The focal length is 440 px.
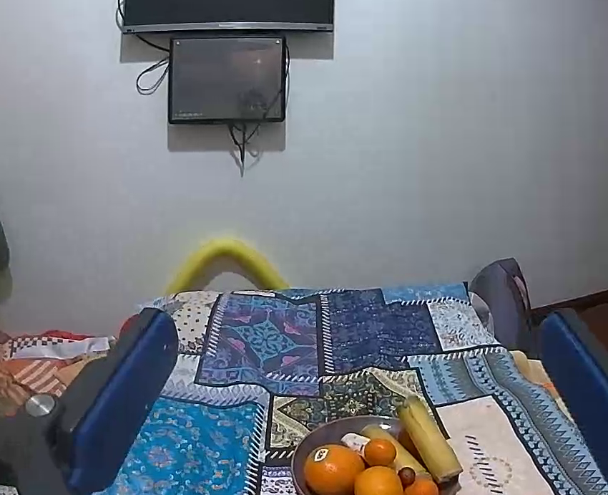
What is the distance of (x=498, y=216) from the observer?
171.5 centimetres

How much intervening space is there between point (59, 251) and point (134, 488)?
4.246 feet

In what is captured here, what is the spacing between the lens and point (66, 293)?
1517mm

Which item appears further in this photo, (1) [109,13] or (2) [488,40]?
(2) [488,40]

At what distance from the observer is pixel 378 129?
5.022 feet

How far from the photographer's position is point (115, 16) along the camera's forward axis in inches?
50.15

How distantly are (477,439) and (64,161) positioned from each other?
4.892 ft

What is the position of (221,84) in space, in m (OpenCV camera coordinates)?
(-0.276, -0.512, 1.333)

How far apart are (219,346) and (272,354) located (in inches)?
3.51

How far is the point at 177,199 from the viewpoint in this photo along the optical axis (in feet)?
4.91

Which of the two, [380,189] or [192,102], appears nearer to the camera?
[192,102]

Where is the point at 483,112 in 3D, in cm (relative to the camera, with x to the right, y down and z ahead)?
(70.2, -52.2, 157.2)

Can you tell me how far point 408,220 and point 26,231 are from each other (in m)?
1.47

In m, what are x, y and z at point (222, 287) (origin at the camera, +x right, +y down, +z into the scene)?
(-0.297, 0.149, 1.593)

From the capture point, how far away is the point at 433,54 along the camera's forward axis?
4.842ft

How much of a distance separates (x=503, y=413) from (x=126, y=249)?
1347 mm

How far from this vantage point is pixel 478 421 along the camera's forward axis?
1.795 feet

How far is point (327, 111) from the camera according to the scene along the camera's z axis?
1486 millimetres

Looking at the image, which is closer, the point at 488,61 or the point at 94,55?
the point at 94,55

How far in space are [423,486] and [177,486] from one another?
0.881 feet

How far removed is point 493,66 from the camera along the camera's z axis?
152.3 centimetres

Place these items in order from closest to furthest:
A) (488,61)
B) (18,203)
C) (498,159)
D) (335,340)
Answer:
(335,340) < (18,203) < (488,61) < (498,159)

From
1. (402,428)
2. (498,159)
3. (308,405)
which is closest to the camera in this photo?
(402,428)
